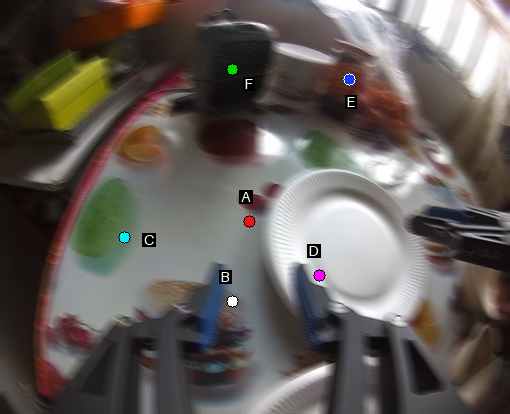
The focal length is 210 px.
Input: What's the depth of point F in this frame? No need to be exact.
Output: The range from the camera to point F is 8 in.
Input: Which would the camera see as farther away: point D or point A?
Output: Ranking point D and point A by depth, the farther comes out as point A.
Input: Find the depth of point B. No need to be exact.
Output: Seen from the camera, point B lies at a depth of 6 in.
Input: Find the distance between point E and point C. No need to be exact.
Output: The vector from point E to point C has a length of 14 in.
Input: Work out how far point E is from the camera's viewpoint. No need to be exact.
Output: From the viewpoint of this photo, point E is 10 in away.
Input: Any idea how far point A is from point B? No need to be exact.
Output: The estimated distance from point B to point A is 3 in.
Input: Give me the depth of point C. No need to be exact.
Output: The depth of point C is 6 in.
